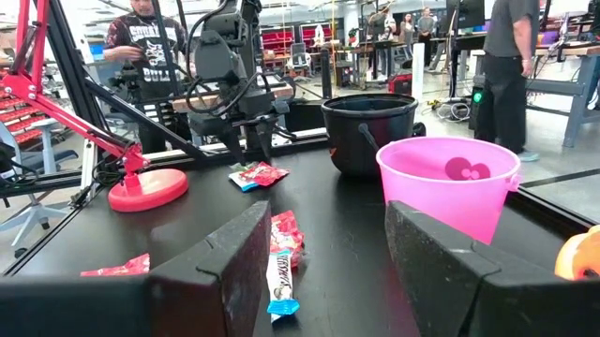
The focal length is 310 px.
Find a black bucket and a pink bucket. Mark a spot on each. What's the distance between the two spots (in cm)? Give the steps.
Black bucket: at (369, 118), depth ~ 49.5 cm
Pink bucket: at (457, 195), depth ~ 28.5 cm
Difference in the image plane ~ 11.1 cm
Depth difference = 49.5 - 28.5 = 21.0 cm
Total distance = sqrt(difference in the image plane**2 + depth difference**2) = sqrt(11.1**2 + 21.0**2) = 23.8 cm
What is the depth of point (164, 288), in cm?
3.9
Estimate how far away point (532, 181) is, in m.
2.219
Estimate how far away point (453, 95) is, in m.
4.103
